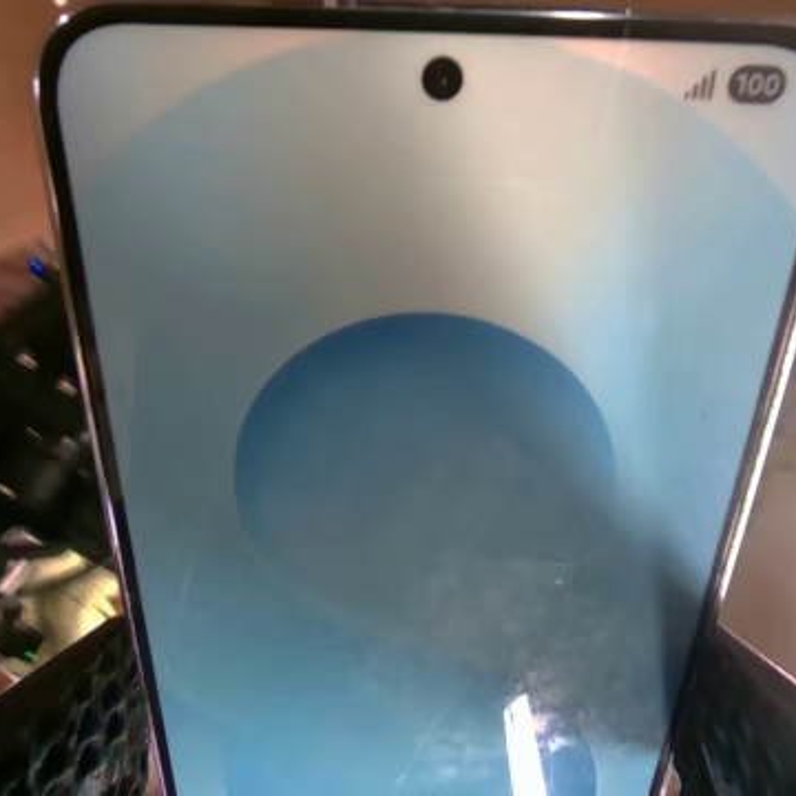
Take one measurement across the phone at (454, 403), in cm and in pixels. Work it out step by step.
Real size ≈ 7.0 cm
Opposite edges: (90, 400), (776, 407)
Apparent size = sqrt((776 - 90)^2 + (407 - 400)^2) = 686 px
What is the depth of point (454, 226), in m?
0.066
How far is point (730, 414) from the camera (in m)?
0.072
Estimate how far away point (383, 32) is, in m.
0.061
